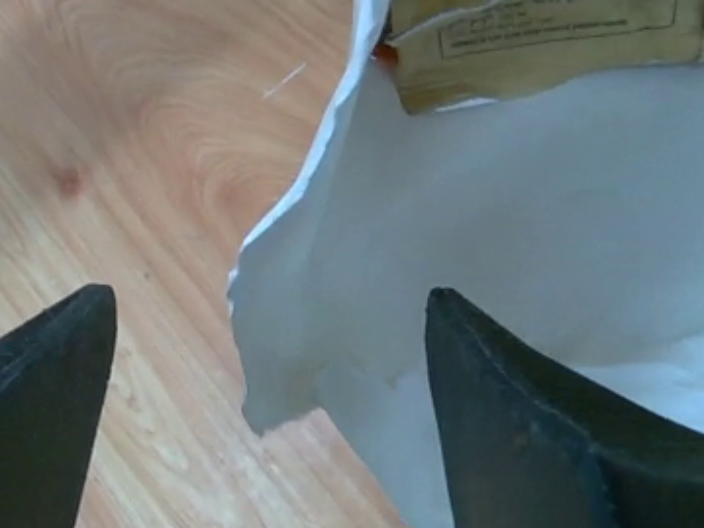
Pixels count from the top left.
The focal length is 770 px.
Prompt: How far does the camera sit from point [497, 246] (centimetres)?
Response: Its depth is about 25.9 centimeters.

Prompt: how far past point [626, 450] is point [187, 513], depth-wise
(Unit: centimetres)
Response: Estimated 20.0 centimeters.

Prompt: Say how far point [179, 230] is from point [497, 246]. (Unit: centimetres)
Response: Close to 12.7 centimeters.

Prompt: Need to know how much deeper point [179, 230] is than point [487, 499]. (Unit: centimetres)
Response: Close to 20.1 centimeters.

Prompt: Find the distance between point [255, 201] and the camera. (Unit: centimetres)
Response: Depth: 30.1 centimeters.

